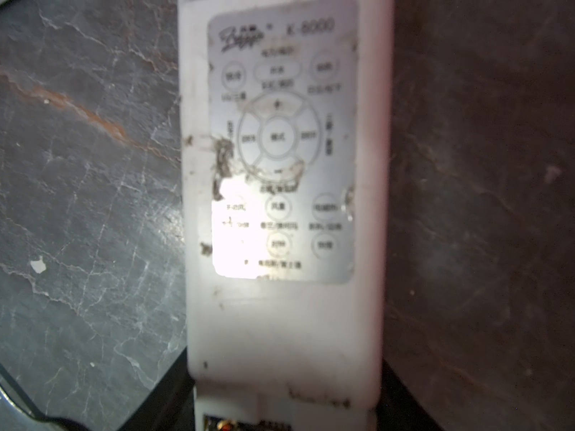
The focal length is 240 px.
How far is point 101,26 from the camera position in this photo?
0.325 feet

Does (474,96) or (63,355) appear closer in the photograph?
(474,96)

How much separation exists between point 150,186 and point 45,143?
2.28 inches

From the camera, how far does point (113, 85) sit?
101 millimetres

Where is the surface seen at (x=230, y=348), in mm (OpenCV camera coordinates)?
(-15, 31, 62)

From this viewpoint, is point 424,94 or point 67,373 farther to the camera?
point 67,373

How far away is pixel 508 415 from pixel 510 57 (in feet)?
0.391

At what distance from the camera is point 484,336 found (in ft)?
0.308

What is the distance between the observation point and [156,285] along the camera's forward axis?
108 millimetres

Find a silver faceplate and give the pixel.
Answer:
(282, 149)

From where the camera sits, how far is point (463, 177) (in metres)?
0.090

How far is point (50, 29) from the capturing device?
0.102 meters

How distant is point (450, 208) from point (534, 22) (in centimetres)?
6.2

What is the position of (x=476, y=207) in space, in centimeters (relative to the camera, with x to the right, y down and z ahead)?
(6.7, -0.3, 9.1)

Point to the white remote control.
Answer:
[284, 324]

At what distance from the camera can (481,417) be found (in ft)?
0.317

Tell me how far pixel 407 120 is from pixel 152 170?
104 millimetres

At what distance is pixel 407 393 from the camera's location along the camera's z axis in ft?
0.209
